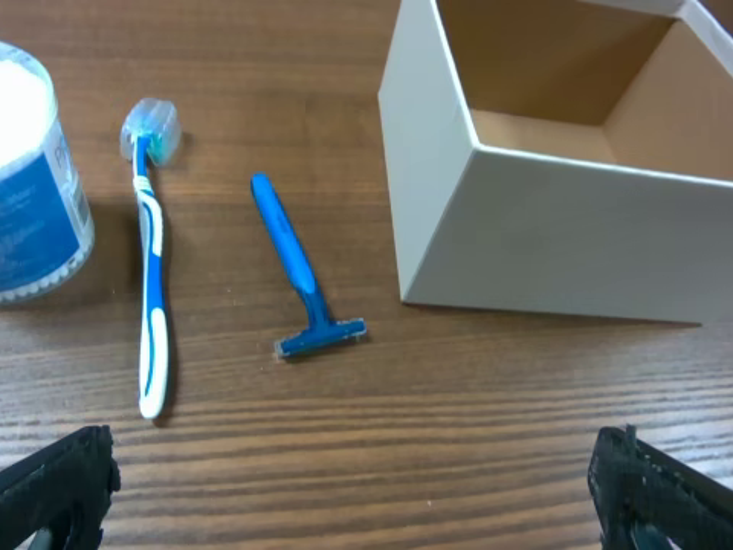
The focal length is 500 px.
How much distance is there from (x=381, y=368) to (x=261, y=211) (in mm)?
106

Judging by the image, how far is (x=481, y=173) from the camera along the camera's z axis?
0.635 ft

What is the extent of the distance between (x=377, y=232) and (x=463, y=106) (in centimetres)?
10.2

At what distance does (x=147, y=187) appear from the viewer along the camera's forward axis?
0.257 meters

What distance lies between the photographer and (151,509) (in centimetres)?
18.2

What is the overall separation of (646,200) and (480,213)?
0.237 feet

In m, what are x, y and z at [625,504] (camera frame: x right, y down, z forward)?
(0.044, 0.039, 0.084)

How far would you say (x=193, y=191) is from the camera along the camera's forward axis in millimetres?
278

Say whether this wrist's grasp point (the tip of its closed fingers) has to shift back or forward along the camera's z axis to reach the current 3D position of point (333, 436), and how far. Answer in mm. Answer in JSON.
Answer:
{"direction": "forward", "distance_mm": 117}

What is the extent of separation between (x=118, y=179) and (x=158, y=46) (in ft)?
0.456

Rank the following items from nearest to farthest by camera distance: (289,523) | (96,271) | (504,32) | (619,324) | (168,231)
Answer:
(289,523)
(96,271)
(168,231)
(619,324)
(504,32)

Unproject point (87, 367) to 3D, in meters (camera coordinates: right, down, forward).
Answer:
(-0.119, 0.039, 0.208)

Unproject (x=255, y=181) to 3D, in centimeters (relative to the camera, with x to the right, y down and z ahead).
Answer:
(-6.2, -5.2, 27.6)

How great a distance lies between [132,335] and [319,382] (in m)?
0.087

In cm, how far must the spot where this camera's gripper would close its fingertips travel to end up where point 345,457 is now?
12.0

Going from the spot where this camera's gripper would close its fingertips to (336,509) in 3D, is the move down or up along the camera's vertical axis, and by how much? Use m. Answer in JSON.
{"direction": "down", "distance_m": 0.059}

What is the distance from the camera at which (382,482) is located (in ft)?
0.671

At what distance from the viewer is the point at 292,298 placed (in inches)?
9.78

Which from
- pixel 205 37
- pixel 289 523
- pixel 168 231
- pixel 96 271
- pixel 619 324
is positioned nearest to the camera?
pixel 289 523

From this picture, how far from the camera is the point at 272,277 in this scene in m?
0.254

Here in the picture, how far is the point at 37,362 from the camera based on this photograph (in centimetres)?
20.4

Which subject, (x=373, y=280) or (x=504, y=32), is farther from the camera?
(x=504, y=32)

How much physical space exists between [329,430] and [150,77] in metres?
0.268

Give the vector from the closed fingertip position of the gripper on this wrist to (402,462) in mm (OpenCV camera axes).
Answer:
(18, 46, 116)

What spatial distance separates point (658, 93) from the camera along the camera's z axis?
340 millimetres

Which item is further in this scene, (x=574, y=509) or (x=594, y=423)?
(x=594, y=423)
